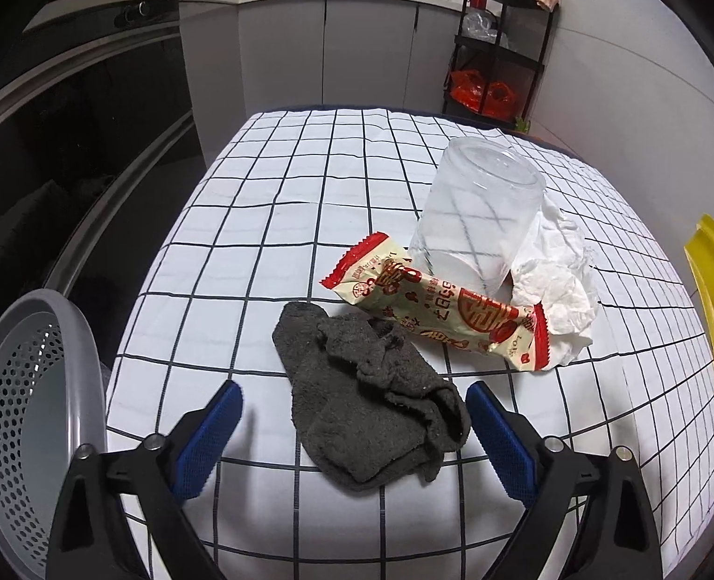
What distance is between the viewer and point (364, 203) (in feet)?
0.761

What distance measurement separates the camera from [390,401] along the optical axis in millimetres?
103

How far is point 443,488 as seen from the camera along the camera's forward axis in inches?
4.25

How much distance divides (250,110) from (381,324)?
4.387ft

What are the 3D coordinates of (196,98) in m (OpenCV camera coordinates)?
(-0.487, -0.595, 0.630)

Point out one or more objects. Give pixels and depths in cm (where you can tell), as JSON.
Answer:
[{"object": "grey perforated basket", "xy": [28, 412]}, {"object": "dark grey rag", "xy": [369, 402], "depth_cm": 10.5}, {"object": "upturned clear plastic tub", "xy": [481, 216]}, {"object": "crumpled white tissue", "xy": [556, 281], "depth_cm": 14.8}, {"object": "checked tablecloth", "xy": [285, 234], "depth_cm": 20.3}]

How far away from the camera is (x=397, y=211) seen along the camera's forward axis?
0.749 feet

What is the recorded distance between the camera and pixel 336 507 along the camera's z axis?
101mm

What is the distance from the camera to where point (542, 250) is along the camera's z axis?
0.160 m

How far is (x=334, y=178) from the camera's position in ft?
0.833

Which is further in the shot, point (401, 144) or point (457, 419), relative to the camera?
point (401, 144)

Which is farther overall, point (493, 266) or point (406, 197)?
point (406, 197)

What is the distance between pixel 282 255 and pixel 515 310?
0.484 feet

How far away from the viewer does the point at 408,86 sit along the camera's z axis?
100.0 centimetres

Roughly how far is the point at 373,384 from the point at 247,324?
0.088 m

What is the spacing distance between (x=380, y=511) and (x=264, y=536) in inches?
2.18

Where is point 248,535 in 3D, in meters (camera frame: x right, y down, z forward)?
(-0.050, 0.111, 0.087)

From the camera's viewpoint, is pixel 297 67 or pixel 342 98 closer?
pixel 297 67
